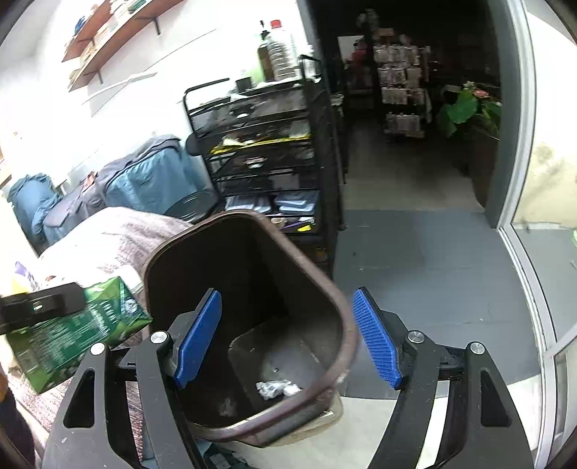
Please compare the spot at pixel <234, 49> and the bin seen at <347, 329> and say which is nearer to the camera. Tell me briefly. The bin seen at <347, 329> sits closer.
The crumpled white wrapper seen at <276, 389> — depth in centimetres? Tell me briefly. The crumpled white wrapper seen at <276, 389> sits about 36.7 centimeters away.
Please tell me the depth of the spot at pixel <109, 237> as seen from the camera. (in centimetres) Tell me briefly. Looks like 28.9 centimeters.
